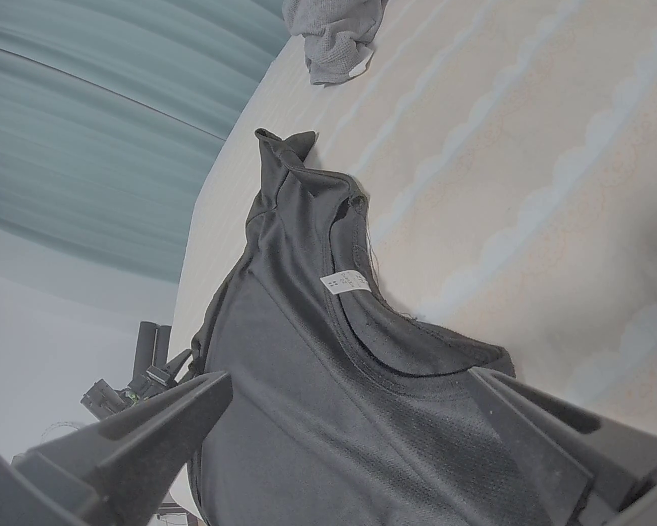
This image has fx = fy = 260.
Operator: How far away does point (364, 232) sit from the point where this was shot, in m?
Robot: 0.198m
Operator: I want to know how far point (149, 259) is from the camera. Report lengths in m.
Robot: 2.147m
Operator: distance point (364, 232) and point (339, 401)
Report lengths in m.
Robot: 0.126m
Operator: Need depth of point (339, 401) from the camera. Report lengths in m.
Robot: 0.175m
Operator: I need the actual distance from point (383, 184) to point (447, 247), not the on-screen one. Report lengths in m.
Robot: 0.082m
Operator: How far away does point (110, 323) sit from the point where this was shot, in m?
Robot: 1.868m
